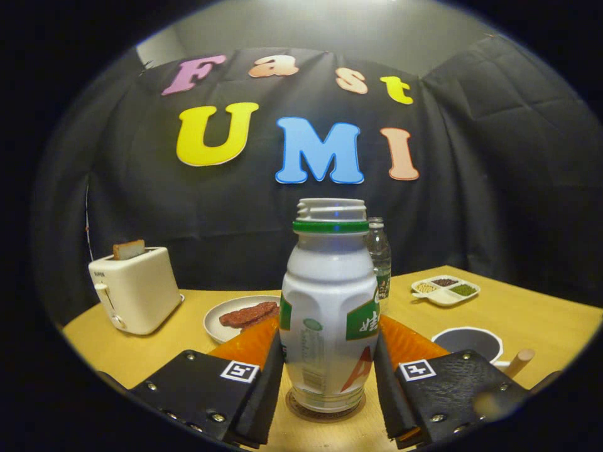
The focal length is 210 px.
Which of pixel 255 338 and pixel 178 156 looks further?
pixel 178 156

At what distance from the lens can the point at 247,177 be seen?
2.173 ft

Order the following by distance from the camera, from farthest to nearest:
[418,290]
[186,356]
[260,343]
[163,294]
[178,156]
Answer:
[178,156] → [418,290] → [163,294] → [260,343] → [186,356]

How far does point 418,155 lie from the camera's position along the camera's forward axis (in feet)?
2.474

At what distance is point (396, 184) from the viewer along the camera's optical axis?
2.440ft

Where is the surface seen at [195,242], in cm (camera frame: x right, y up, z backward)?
(-36.1, -5.9, -63.2)

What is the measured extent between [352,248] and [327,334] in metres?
0.051

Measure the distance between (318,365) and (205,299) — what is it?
0.416m

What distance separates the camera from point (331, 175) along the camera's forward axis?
706 millimetres

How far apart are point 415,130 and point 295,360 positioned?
1032mm

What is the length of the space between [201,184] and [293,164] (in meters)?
0.329

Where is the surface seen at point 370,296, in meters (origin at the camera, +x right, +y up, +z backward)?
(0.033, -0.041, -0.093)

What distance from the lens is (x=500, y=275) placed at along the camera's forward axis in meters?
0.572

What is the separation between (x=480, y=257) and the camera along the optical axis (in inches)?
25.98

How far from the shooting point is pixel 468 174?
2.275 feet

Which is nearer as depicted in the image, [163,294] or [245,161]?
[163,294]

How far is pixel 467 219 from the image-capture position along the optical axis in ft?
2.349

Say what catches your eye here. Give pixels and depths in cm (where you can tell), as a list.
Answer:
- clear water bottle (380, 257)
- dark cup (468, 344)
- white juice bottle (329, 302): 8.7 cm
- round dark coaster (324, 417)
- cream toaster (135, 290)
- white plate (215, 322): 29.7 cm
